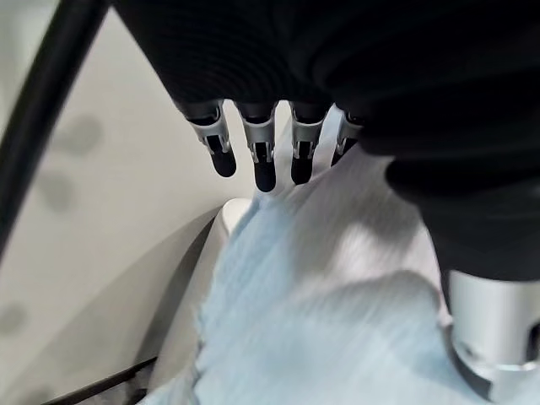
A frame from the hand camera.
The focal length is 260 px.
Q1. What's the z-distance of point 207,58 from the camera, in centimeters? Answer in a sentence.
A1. Point 207,58 is at a depth of 7 centimeters.

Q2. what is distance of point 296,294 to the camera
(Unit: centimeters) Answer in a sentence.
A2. The camera's distance to point 296,294 comes out to 12 centimeters.

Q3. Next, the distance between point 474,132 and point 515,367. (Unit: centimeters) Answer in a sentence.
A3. Point 474,132 and point 515,367 are 7 centimeters apart.

